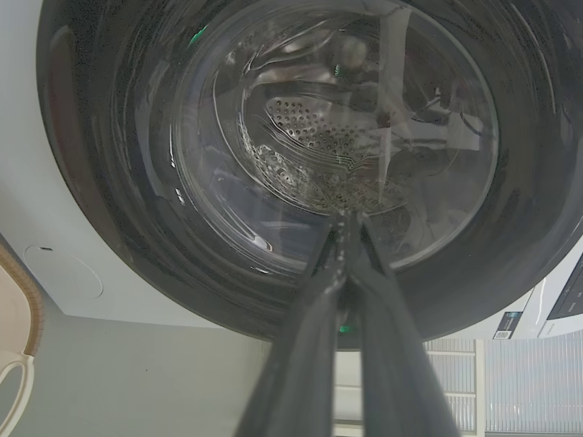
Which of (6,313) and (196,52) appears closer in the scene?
(196,52)

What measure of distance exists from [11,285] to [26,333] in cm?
6.2

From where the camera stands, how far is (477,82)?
10.67 inches

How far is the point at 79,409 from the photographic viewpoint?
70.2cm

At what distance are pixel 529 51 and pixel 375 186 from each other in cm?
21.9

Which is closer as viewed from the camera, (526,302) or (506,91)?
(506,91)

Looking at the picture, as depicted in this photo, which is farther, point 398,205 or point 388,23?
point 398,205

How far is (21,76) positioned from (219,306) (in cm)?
31.6

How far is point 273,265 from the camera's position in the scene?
1.443 ft

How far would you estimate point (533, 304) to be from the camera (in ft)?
1.393

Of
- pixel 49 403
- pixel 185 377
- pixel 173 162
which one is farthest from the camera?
pixel 185 377

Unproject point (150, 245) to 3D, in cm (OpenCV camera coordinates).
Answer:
(-15.2, 2.9, 42.0)

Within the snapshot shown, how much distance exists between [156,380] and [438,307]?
2.537 ft

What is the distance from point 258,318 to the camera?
453mm

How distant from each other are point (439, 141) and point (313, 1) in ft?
0.594

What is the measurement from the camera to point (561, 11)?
20.3 cm

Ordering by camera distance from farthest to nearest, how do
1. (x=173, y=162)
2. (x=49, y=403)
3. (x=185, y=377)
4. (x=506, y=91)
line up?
1. (x=185, y=377)
2. (x=49, y=403)
3. (x=173, y=162)
4. (x=506, y=91)

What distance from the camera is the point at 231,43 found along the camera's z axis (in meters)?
0.314

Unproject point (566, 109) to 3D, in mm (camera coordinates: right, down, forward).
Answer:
(219, -87, 242)

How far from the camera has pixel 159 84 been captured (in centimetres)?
32.5

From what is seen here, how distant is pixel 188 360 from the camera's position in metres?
1.042

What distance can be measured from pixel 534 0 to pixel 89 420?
2.989 feet

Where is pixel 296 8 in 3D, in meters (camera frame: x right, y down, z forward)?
(0.003, -0.174, 0.284)
